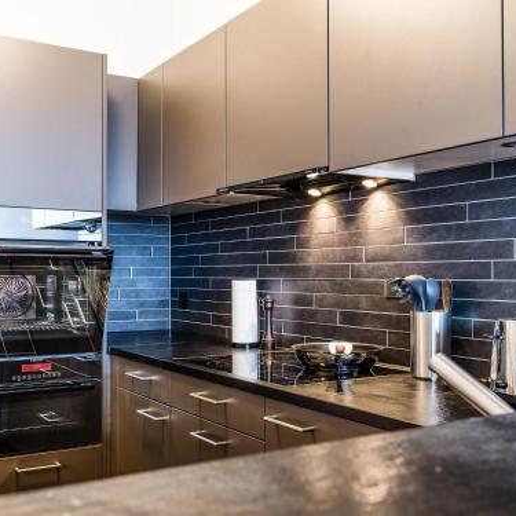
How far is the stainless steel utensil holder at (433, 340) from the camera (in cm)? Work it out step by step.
Opposite edges: (430, 311), (430, 380)
Actual size: about 20.5 cm
Size in pixels = 380 - 311 = 69 px
Focal length: about 650 px
Distance from the camera = focal length * actual size / size in pixels = 650 * 20.5 / 69 = 193.1 cm
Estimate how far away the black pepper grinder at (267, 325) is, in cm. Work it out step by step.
Opposite edges: (267, 294), (268, 350)
Actual size: about 24.1 cm
Size in pixels = sqrt((268 - 267)^2 + (350 - 294)^2) = 56 px
Distance from the camera = focal length * actual size / size in pixels = 650 * 24.1 / 56 = 279.7 cm
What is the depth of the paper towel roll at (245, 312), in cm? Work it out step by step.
Opposite edges: (245, 279), (245, 345)
Actual size: about 29.0 cm
Size in pixels = 345 - 279 = 66 px
Distance from the camera = focal length * actual size / size in pixels = 650 * 29.0 / 66 = 285.6 cm
